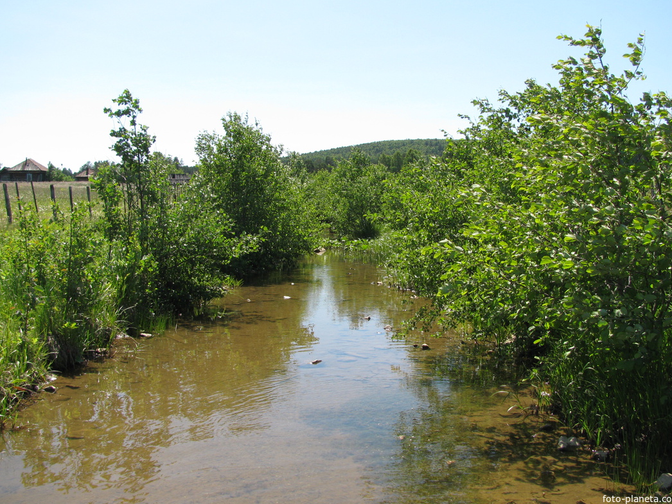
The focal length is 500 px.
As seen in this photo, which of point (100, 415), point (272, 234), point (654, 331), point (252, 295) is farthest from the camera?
point (272, 234)

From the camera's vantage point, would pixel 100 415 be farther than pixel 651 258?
Yes

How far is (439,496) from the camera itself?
3.96 meters

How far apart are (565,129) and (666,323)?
174 cm

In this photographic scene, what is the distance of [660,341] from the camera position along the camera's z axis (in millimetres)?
3745

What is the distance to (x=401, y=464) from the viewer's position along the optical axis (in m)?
4.51

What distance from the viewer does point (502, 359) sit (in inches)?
299

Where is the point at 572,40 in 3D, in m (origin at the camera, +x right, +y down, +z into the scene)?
(2.21, -1.99, 4.61)

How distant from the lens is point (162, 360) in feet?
25.9

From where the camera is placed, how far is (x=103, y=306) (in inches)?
316

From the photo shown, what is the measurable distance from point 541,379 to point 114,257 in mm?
7503

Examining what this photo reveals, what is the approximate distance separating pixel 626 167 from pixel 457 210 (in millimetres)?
4430

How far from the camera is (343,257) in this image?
77.3 feet

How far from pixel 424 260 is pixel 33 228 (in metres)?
5.96

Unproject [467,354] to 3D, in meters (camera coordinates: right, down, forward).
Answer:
(2.16, 1.69, 8.11)

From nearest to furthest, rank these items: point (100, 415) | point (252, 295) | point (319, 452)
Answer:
1. point (319, 452)
2. point (100, 415)
3. point (252, 295)

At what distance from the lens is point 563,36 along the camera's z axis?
463cm

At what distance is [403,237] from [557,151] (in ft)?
13.9

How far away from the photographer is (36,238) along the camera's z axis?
728cm

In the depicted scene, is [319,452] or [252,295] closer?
[319,452]

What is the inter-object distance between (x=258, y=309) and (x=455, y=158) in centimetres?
595

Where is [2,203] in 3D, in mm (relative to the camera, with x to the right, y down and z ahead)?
(-15190, -2193, 22777)

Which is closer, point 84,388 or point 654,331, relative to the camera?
point 654,331
